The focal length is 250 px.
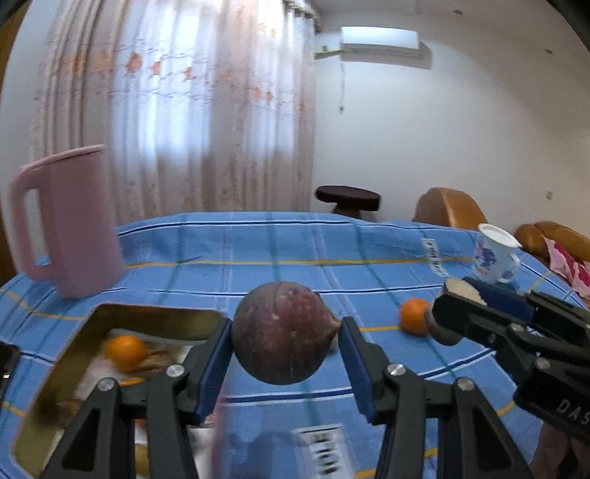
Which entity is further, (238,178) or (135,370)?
(238,178)

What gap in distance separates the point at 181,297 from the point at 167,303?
0.069 feet

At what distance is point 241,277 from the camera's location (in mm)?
348

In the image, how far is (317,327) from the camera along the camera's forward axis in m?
0.10

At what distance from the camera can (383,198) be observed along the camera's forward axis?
2.45m

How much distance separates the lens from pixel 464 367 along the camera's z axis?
193mm

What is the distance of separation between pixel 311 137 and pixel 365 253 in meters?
2.24

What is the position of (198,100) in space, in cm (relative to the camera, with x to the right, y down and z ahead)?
(-50.6, -76.2, 109.2)

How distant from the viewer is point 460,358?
0.677 ft

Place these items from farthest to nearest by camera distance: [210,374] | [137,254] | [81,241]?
[137,254], [81,241], [210,374]

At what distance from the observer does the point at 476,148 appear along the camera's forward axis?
1888mm

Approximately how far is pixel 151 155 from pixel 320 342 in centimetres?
116.0

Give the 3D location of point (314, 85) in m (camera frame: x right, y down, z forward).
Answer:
(0.214, -1.617, 2.196)

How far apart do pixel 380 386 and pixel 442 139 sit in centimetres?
267.1

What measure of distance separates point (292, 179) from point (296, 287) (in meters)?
2.20

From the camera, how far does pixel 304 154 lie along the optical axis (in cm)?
234.8

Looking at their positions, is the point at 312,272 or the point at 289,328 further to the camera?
the point at 312,272

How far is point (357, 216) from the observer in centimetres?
216.2

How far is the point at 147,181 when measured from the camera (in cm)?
95.5

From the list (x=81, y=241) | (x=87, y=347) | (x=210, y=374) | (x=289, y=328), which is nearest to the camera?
(x=210, y=374)

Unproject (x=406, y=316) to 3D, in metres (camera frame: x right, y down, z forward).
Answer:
(0.129, 0.086, 0.252)
